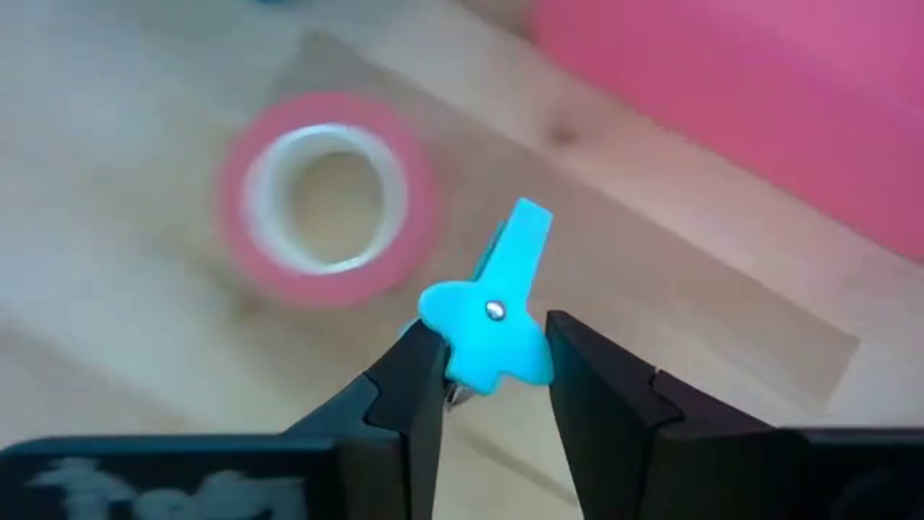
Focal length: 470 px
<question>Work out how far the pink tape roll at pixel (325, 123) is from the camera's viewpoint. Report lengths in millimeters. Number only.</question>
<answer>136</answer>
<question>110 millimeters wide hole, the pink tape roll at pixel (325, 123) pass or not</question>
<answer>yep</answer>
